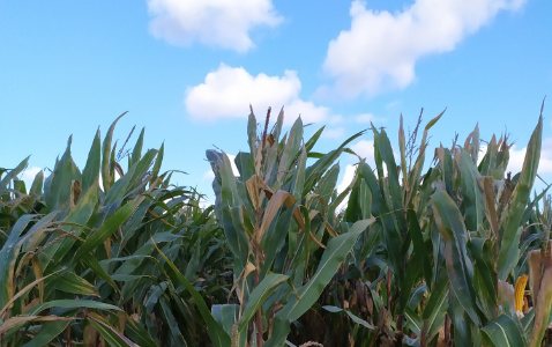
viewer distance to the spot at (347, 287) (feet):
12.3
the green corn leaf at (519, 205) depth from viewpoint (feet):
9.7
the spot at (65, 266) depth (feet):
10.0
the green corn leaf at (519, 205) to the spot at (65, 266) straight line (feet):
5.3
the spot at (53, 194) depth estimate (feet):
11.1
